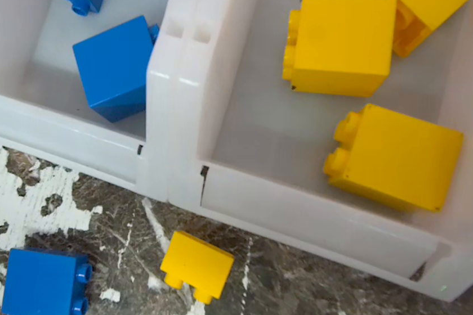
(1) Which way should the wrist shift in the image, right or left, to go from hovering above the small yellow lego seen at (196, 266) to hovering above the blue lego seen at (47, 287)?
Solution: Left.
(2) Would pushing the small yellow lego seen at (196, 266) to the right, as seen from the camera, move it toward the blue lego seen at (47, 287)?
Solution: No.
